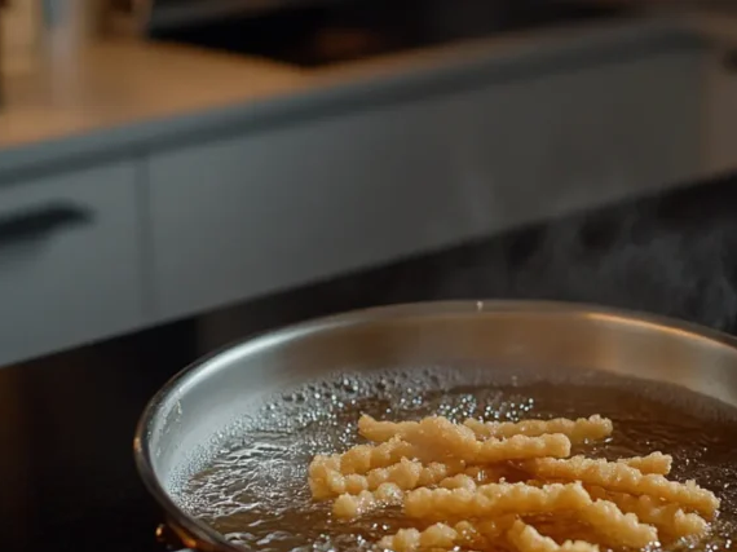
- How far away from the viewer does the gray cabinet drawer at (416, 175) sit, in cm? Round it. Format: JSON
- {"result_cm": 212}
